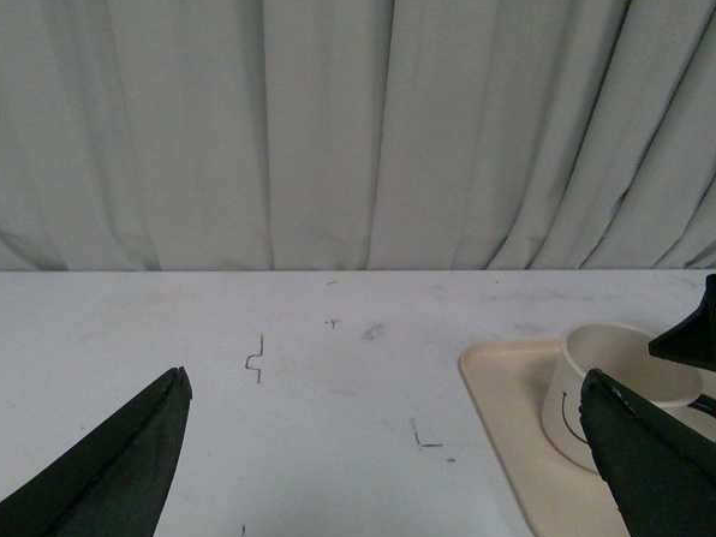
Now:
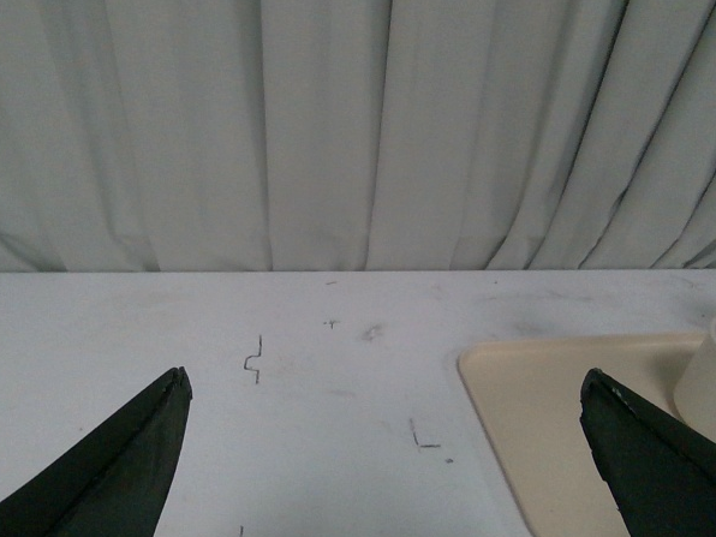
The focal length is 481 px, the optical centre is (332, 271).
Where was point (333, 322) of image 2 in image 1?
[335, 321]
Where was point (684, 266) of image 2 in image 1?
[685, 266]
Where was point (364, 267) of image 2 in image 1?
[366, 266]
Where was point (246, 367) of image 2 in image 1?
[248, 366]
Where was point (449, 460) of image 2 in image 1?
[451, 460]
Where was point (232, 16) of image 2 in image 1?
[234, 15]
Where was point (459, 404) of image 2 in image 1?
[460, 403]
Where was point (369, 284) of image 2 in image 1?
[370, 283]
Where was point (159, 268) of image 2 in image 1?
[160, 267]
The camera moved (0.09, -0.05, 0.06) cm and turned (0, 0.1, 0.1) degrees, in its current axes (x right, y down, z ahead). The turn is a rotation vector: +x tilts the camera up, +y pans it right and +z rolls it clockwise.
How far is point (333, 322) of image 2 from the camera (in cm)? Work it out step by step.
Match in image 1: (335, 321)
Lens distortion: small
Without the rotation = (335, 321) rotated by (0, -0.1, -0.1) degrees = (334, 321)
Disparity in x = 334 - 333 = 1 px, too small to triangulate
Depth ~ 53.3 cm
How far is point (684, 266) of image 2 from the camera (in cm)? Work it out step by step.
Match in image 1: (685, 266)
Lens distortion: small
Without the rotation = (685, 266) rotated by (0, -0.1, -0.1) degrees = (684, 265)
Disparity in y = 265 - 266 = -1 px, too small to triangulate
Depth ~ 64.4 cm
